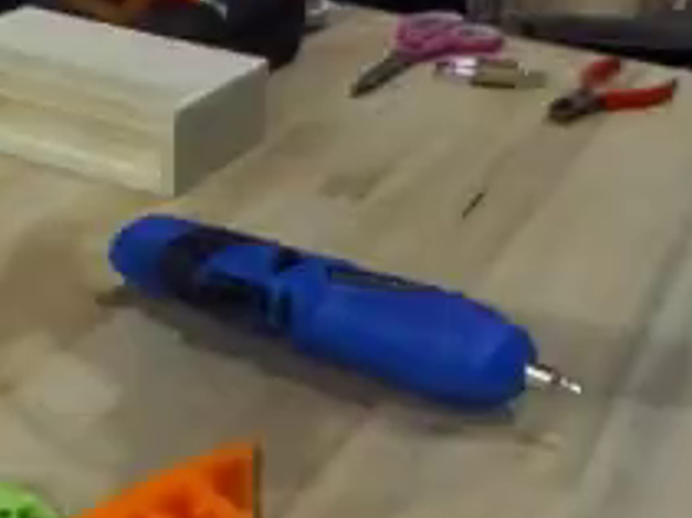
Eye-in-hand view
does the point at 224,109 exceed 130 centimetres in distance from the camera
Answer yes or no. no
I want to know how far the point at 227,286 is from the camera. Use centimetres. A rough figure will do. 54 centimetres
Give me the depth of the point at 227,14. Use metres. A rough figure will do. 0.80 metres
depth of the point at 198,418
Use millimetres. 493 millimetres
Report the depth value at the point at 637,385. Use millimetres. 548 millimetres
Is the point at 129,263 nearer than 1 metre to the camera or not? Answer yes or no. yes
